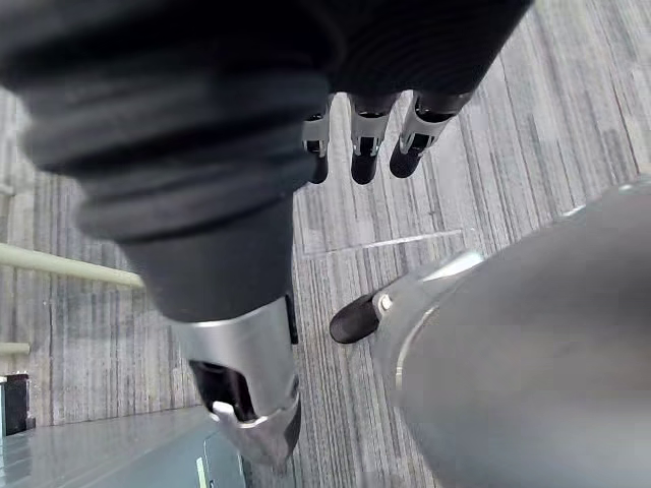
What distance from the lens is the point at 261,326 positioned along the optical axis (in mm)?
58

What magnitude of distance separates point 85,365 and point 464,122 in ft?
3.206

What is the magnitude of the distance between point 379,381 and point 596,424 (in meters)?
0.554

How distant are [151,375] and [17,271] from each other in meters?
0.458

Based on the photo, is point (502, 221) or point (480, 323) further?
point (502, 221)

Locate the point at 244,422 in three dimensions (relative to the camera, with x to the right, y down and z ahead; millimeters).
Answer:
(-15, 36, 66)

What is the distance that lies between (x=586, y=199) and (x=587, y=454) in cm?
69.1

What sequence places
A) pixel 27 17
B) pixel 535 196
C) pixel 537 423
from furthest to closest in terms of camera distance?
pixel 535 196 > pixel 537 423 > pixel 27 17

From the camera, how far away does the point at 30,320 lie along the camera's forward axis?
73.5 cm

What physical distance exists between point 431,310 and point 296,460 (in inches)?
23.17

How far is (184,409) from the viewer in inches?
24.16

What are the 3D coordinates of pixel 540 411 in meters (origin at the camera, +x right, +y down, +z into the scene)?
(0.062, 0.044, 0.086)

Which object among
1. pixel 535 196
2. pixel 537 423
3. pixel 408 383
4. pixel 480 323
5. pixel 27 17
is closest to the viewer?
pixel 27 17

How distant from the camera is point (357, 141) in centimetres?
16.9

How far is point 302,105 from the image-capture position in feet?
0.171

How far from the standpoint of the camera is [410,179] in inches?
25.55

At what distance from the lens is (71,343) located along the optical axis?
705 mm

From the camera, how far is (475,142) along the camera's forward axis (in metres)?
0.640

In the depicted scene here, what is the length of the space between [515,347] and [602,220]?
1.84 inches

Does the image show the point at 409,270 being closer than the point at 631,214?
No

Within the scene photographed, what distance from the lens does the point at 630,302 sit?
0.079m

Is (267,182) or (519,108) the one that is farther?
(519,108)

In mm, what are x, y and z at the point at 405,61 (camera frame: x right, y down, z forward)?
(19, -42, 67)
